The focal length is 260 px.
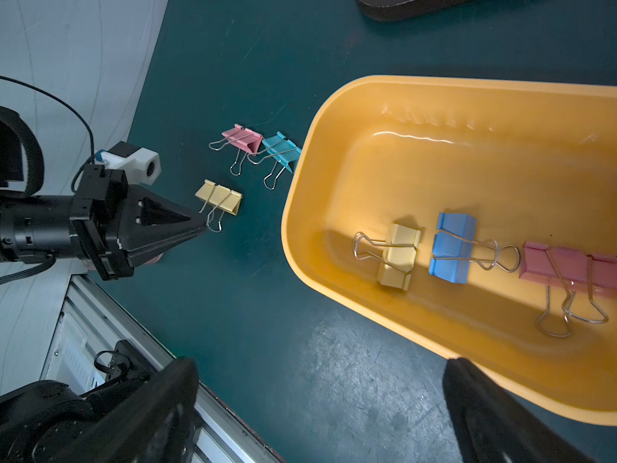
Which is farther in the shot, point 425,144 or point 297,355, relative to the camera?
point 297,355

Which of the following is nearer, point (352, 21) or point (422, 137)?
point (422, 137)

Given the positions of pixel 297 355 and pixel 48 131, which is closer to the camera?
pixel 297 355

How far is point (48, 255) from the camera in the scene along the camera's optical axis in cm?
23.8

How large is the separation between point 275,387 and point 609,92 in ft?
1.113

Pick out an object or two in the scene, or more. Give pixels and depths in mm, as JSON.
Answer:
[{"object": "teal clip", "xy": [279, 151], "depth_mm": 323}, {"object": "blue clip", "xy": [452, 247], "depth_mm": 212}, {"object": "inner pink clip", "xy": [574, 267], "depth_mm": 177}, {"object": "inner yellow clip", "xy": [398, 257], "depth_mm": 232}, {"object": "storage box", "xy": [458, 180], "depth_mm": 228}, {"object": "yellow binder clip", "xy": [219, 195], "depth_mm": 338}]

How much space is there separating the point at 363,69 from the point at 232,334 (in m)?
0.327

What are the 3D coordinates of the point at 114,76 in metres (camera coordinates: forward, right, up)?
(0.478, -0.357, 0.266)

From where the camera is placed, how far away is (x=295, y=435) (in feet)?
0.882

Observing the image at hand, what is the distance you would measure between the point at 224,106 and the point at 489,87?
33.6cm

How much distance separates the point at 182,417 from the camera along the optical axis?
88 millimetres

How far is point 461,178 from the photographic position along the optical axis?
0.227 m

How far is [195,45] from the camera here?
17.24 inches

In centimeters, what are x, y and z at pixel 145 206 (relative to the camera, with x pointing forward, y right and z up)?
(25.3, -15.7, 2.3)

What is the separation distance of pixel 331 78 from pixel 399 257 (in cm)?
21.1

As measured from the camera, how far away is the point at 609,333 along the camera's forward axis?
172mm

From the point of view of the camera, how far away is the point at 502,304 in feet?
0.666

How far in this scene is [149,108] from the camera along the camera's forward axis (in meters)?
0.477
